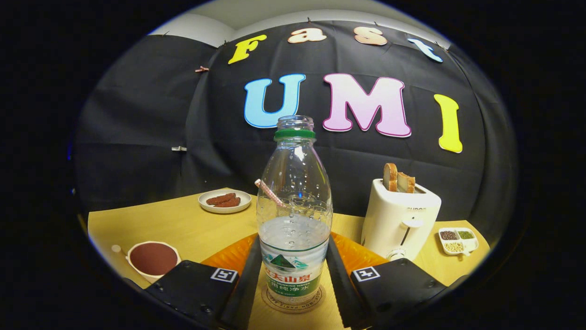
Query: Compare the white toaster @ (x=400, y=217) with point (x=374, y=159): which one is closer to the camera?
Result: The white toaster @ (x=400, y=217).
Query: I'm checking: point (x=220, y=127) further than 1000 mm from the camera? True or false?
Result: False.
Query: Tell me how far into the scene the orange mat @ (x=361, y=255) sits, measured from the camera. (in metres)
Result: 0.086 m.
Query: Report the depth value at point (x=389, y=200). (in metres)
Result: 0.185 m.
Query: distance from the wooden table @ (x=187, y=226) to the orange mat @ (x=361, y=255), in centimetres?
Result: 41.6 cm.
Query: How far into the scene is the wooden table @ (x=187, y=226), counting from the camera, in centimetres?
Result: 30.8 cm.
